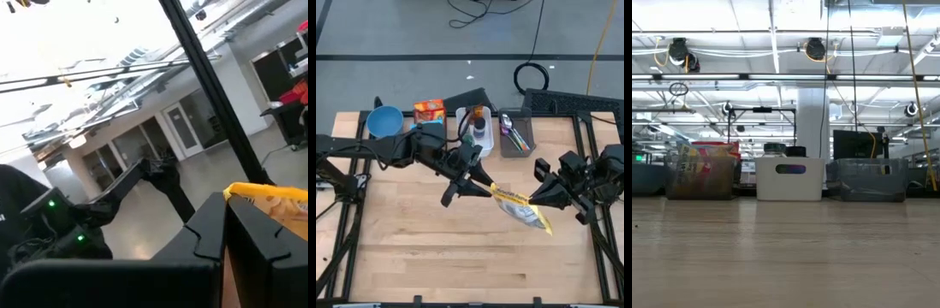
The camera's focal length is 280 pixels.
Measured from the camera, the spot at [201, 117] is 18.5 feet away.
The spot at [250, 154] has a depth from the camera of 2.1 feet.
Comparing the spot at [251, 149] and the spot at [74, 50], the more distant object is the spot at [74, 50].
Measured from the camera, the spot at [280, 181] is 10.9 feet away.
